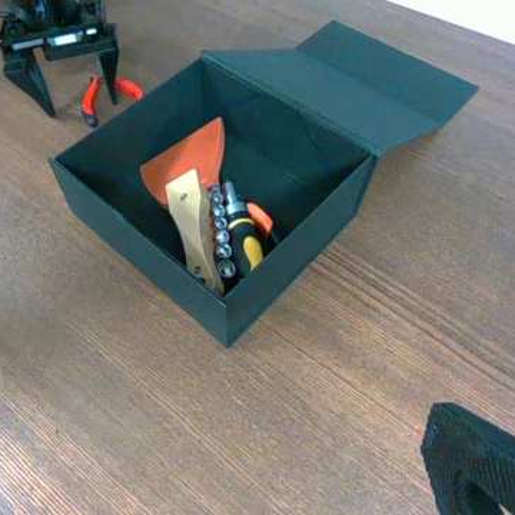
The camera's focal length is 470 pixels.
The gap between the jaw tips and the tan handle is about 0.323 m.
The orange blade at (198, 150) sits 0.364 m from the gripper's fingertips.
